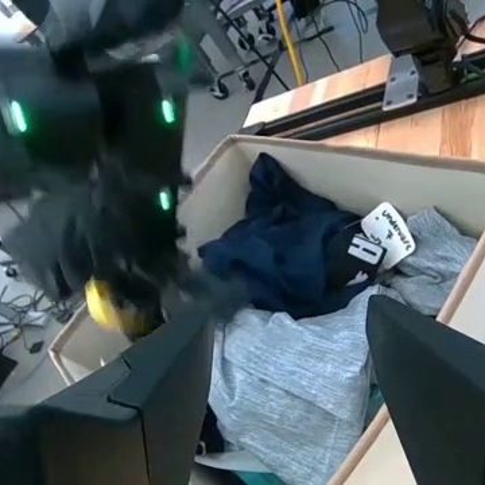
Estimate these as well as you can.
Estimate the straight-line distance from the gripper tips to the navy cloth located at x=266, y=253.

0.234 metres

What lateral correction lines the TCP up with the white tag located at x=381, y=236?

0.090 metres right

What's the along-axis gap between the gripper tips and the white tag located at x=381, y=236?

0.229 metres

